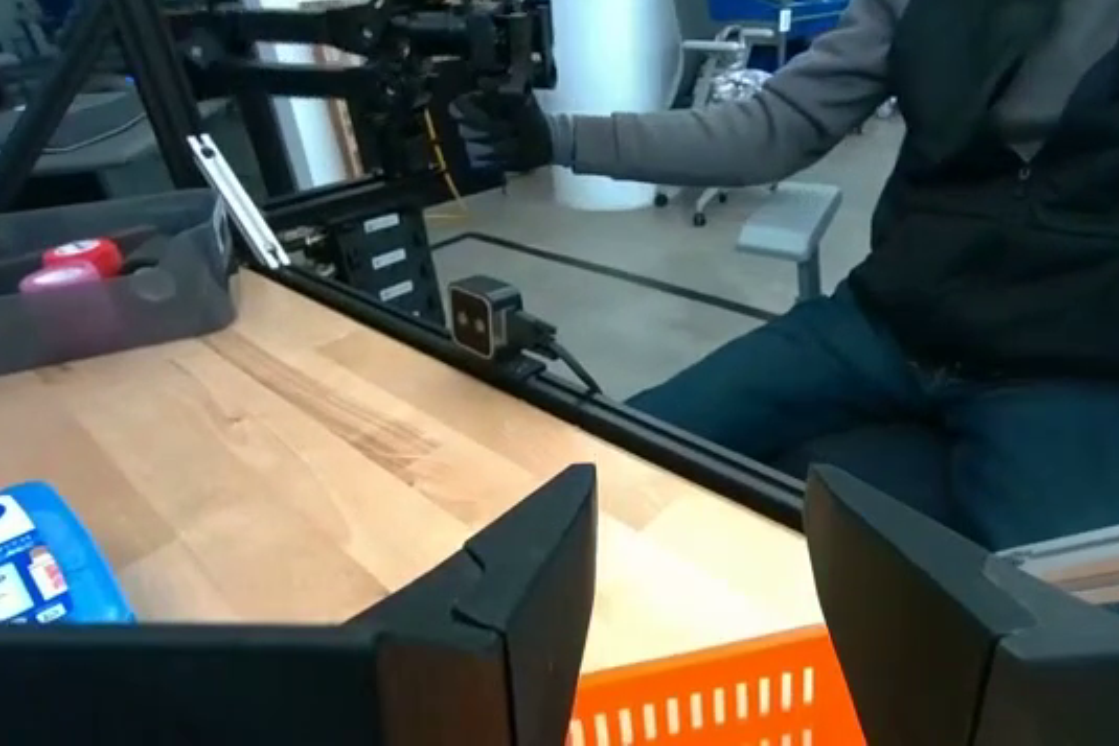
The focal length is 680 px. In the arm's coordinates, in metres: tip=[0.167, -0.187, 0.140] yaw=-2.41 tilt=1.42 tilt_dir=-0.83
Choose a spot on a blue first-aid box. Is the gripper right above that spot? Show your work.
Blue first-aid box: pixel (34, 575)
Spot straight below the gripper: below the image
Gap right in the image ~ -0.256 m
Gap up in the image ~ 0.108 m
Image right, in the arm's axes = (cos(yaw), sin(yaw)) = (cos(-2.41), sin(-2.41)) = (-0.744, -0.668)
Image up, in the arm's axes = (-sin(yaw), cos(yaw)) = (0.668, -0.744)
Move = gap right * image right + gap up * image up = -0.256 * (-0.744, -0.668) + 0.108 * (0.668, -0.744) = (0.263, 0.091) m
Goal = tip + move = (0.167, -0.187) + (0.263, 0.091) = (0.430, -0.096) m
Length of the move = sqrt(0.263**2 + 0.091**2) = 0.278 m
Lined up (within 0.02 m)? 0.278 >= 0.02, so no
